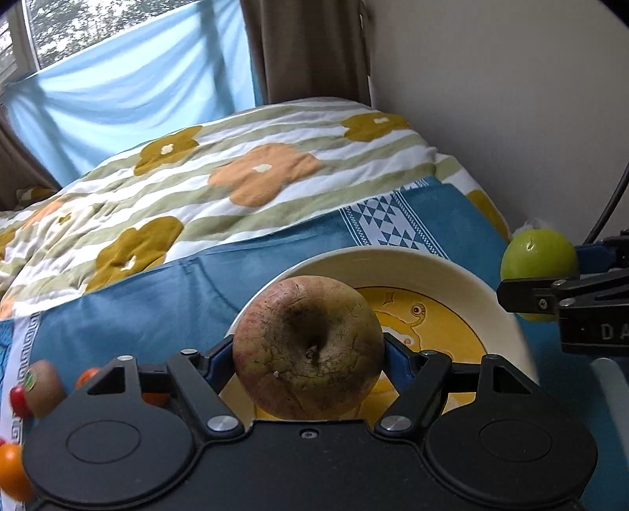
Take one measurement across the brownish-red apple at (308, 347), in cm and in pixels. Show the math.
Actual size ≈ 6.6 cm
Endpoints: (233, 347), (384, 347)
Apparent size = 384 - 233 = 151 px
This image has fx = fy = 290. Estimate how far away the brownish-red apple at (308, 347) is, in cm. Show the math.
Distance from the camera = focal length * actual size / apparent size = 290 * 6.6 / 151 = 12.7 cm
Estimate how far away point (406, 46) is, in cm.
80.5
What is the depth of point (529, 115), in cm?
50.5
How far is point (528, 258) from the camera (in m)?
0.131
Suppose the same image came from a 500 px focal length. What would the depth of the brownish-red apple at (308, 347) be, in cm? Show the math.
Distance from the camera = focal length * actual size / apparent size = 500 * 6.6 / 151 = 21.9 cm
